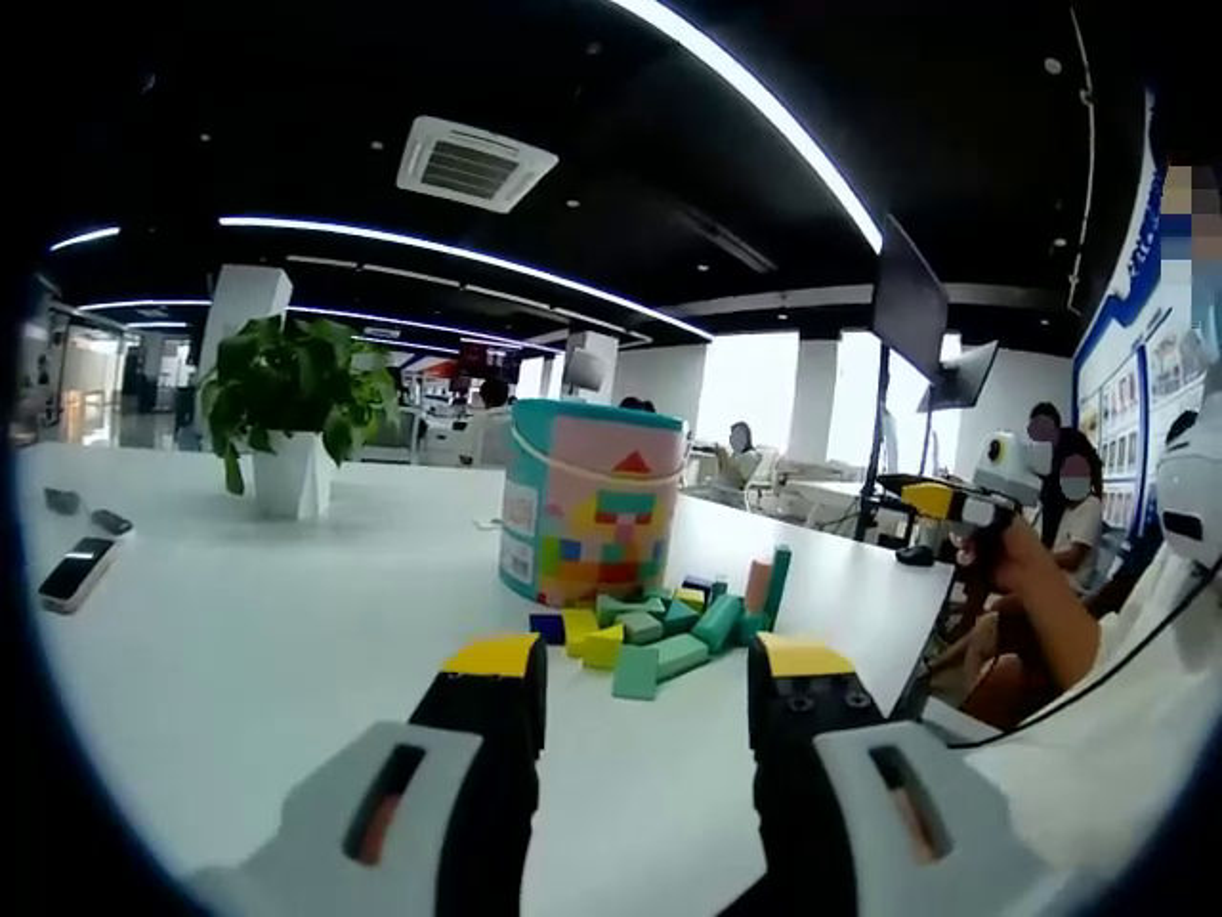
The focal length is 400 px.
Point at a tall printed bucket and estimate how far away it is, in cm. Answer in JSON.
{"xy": [592, 476], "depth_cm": 36.4}
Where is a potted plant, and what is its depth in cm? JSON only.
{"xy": [325, 405], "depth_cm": 41.6}
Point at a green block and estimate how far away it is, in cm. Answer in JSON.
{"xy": [634, 682], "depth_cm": 25.7}
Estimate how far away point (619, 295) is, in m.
4.807
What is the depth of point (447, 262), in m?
4.256
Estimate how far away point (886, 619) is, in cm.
40.6
